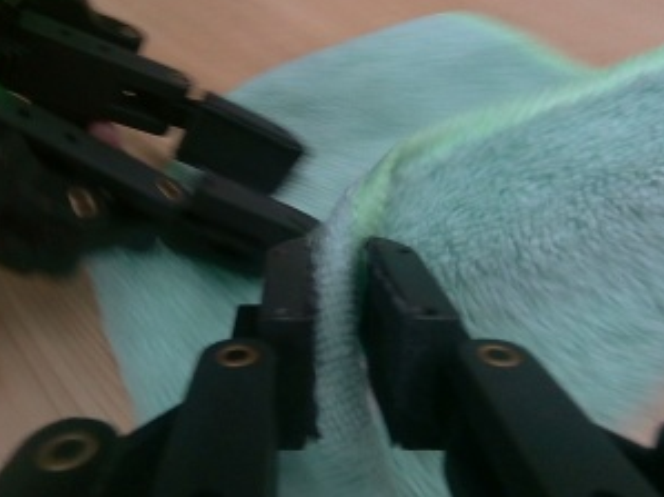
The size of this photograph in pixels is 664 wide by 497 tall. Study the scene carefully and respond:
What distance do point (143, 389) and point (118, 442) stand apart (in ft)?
0.28

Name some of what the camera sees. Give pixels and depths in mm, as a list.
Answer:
- cloth (580, 194): 162 mm

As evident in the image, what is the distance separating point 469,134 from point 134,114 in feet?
0.37

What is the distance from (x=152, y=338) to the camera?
14.3cm

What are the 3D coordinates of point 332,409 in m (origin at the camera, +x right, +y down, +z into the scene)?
(0.000, 0.033, 0.099)

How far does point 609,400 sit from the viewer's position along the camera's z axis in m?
0.12

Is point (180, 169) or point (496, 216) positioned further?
point (180, 169)

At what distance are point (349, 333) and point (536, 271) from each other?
0.07 m

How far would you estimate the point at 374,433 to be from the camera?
102 millimetres

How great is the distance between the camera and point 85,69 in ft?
0.42

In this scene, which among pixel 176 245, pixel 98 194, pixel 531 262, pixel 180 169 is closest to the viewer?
pixel 98 194

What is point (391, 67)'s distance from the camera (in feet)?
0.62

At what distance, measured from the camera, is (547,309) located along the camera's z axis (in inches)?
5.50

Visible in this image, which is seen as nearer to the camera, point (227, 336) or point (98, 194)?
point (98, 194)

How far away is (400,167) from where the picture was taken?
6.54 inches

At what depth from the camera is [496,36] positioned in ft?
0.64

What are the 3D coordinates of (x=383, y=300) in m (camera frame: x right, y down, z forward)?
(0.009, 0.009, 0.088)

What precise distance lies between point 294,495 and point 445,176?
111 mm
